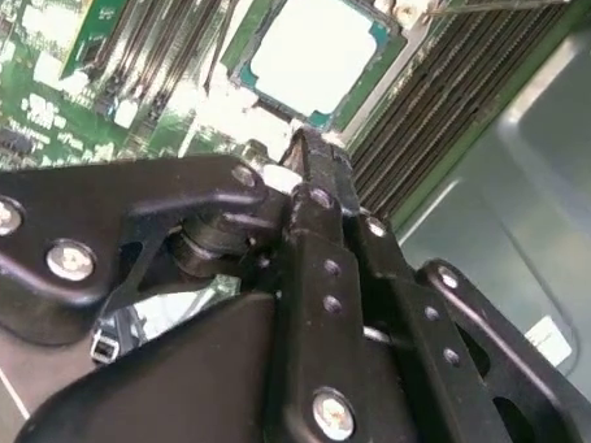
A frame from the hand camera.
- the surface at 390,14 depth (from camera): 21.1 cm.
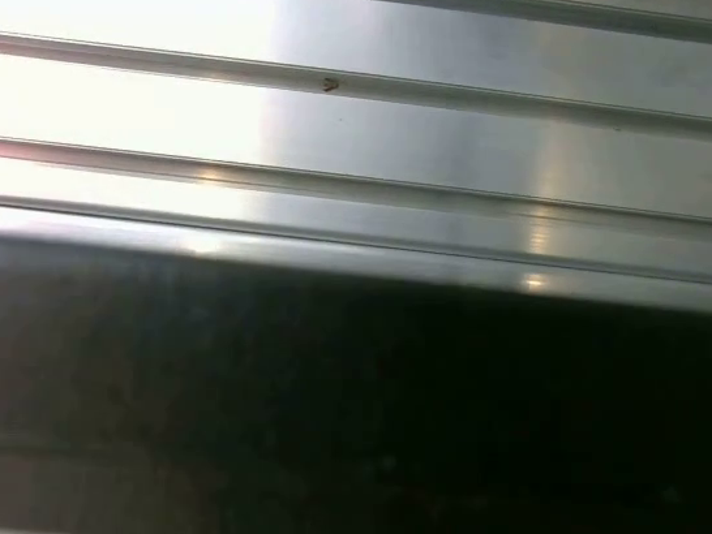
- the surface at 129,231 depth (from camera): 19.3 cm.
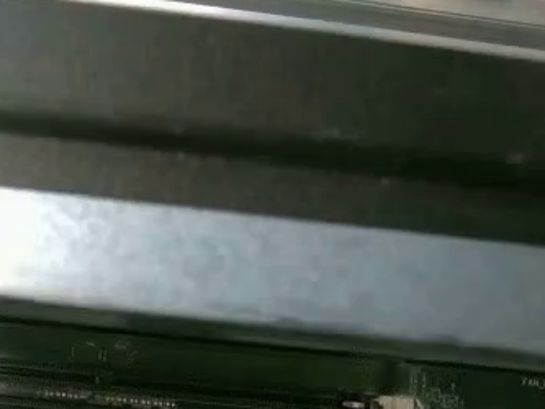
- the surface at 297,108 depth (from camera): 3.9 cm.
